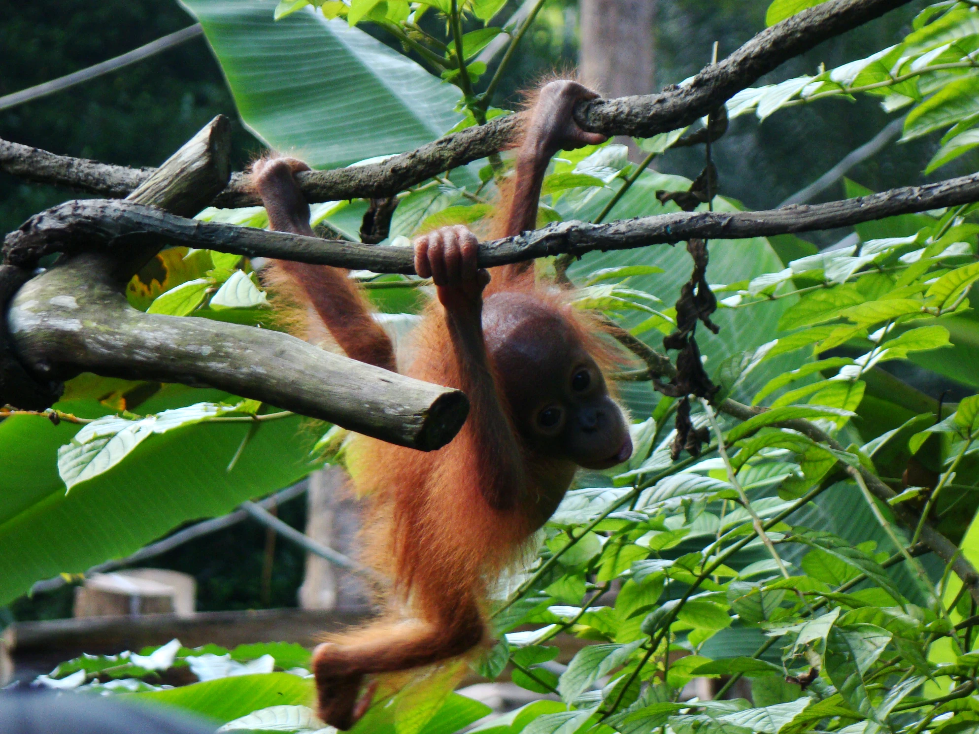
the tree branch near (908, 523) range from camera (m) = 1.4
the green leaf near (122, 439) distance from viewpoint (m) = 1.3
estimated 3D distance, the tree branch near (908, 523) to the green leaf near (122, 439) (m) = 0.7
